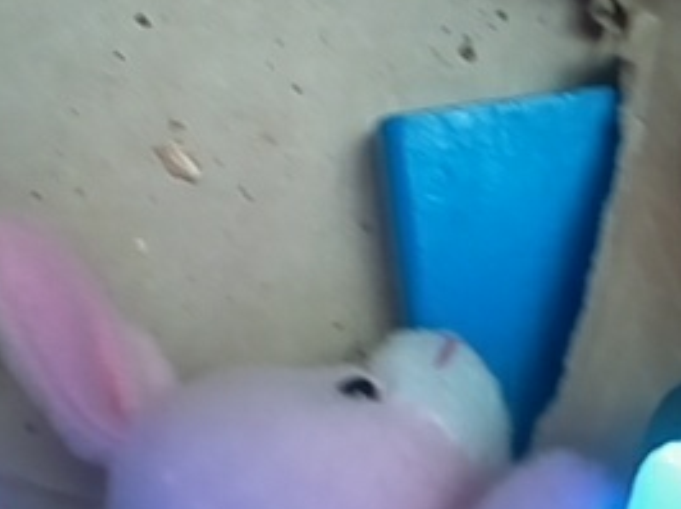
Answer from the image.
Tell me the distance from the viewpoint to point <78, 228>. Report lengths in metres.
Maybe 0.110 m.
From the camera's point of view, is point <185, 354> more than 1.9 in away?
Yes
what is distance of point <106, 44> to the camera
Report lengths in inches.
It's 4.3 in away.
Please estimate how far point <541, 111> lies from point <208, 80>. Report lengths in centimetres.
That's roughly 4.3 cm.
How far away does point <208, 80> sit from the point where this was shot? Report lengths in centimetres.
Its depth is about 11.1 cm.
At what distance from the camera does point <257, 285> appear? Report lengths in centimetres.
Approximately 11.3 cm.
